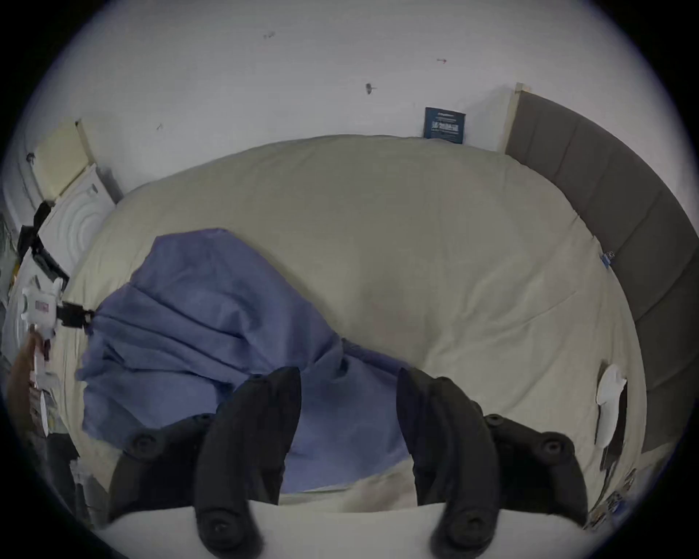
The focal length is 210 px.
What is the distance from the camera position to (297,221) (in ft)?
1.09

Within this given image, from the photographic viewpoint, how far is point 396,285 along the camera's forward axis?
249 millimetres

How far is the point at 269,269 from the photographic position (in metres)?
0.26

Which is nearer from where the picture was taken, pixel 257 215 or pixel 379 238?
pixel 379 238

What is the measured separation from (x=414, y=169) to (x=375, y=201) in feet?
0.61

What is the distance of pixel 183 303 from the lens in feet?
0.82

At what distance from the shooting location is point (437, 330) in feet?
0.70

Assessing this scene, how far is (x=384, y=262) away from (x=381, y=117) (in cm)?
71.3

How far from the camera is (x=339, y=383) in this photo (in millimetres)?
188

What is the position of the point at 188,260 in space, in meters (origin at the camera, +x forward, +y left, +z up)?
(0.273, 0.266, 0.033)

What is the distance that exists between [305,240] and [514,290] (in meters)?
0.31

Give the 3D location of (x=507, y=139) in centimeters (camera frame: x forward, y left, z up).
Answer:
(56.1, -66.1, 58.7)

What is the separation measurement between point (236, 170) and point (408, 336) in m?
0.66

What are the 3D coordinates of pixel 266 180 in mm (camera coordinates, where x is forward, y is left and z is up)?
(440, 201, 241)

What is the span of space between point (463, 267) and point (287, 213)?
0.988 feet

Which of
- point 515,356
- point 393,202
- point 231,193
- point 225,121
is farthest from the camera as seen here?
point 225,121

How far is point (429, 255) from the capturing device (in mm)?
273

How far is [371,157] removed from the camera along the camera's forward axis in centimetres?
48.9

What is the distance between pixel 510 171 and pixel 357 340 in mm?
656

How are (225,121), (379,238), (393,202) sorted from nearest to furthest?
(379,238) < (393,202) < (225,121)

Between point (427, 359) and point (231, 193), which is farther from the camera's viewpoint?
point (231, 193)

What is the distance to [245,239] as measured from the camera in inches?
12.35

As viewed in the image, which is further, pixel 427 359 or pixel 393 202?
pixel 393 202
